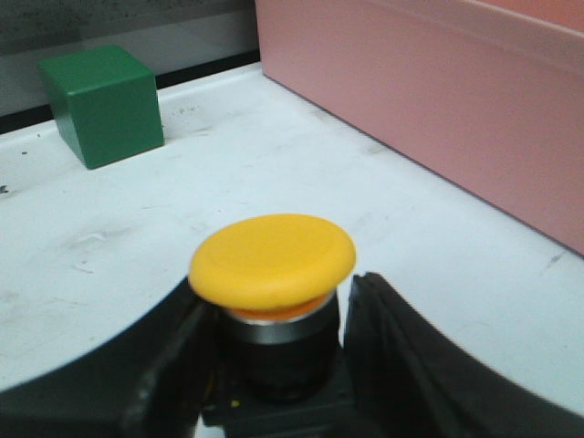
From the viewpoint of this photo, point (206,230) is 22.9cm away.
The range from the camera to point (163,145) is 28.5cm.
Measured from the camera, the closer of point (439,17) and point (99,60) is point (439,17).
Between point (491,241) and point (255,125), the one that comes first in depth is point (491,241).
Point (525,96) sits 20.8cm from the camera.
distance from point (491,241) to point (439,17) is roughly 11.6cm
